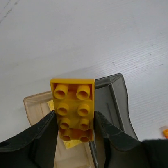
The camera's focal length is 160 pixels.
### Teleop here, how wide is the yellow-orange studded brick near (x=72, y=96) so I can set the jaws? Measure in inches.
1.2 inches, roughly.

